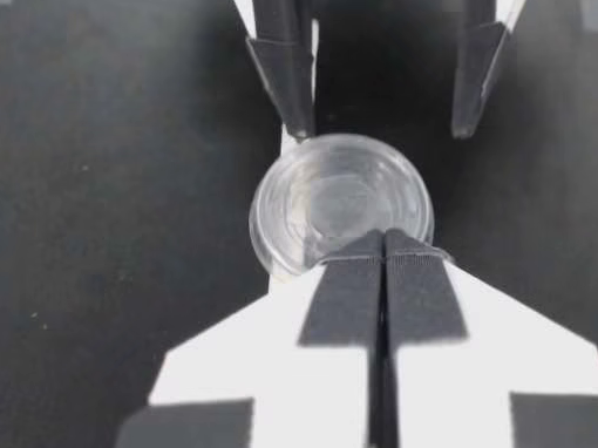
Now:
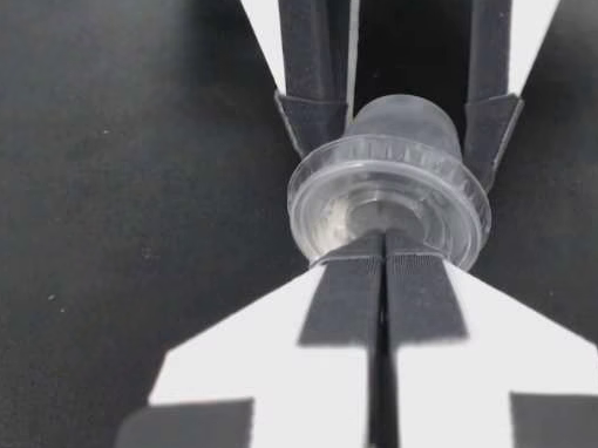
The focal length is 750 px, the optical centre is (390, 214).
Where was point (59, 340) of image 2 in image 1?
[42, 353]
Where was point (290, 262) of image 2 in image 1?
[252, 282]
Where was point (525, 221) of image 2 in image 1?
[463, 244]
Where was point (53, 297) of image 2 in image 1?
[37, 315]
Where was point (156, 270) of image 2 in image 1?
[131, 290]
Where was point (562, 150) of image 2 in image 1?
[496, 182]
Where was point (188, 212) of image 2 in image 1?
[160, 239]
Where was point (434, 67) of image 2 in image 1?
[383, 109]
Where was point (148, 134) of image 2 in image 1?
[125, 169]
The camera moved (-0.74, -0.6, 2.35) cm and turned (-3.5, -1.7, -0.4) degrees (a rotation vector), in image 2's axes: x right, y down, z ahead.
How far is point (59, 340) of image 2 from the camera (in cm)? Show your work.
Match in image 1: (42, 353)
Lens distortion: small
Without the rotation = (42, 353) rotated by (3.5, 1.7, 0.4) degrees = (71, 302)
Shift in y = 302 - 340 = -38 px
Pixels from centre = 302 - 214 = 88 px
Depth = (focal length × move down - pixels from centre × move ahead) / shift = (750 × (-0.6) - 88 × 2.35) / (-38) = (-450 - 206.8) / (-38) = -656.8 / (-38) = 17.3 cm
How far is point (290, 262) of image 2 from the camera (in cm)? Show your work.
Match in image 1: (252, 282)
Lens distortion: small
Without the rotation = (252, 282) rotated by (3.5, 1.7, 0.4) degrees = (275, 235)
Shift in y = 235 - 262 = -27 px
Pixels from centre = 235 - 214 = 21 px
Depth = (focal length × move down - pixels from centre × move ahead) / shift = (750 × (-0.6) - 21 × 2.35) / (-27) = (-450 - 49.35) / (-27) = -499.35 / (-27) = 18.5 cm
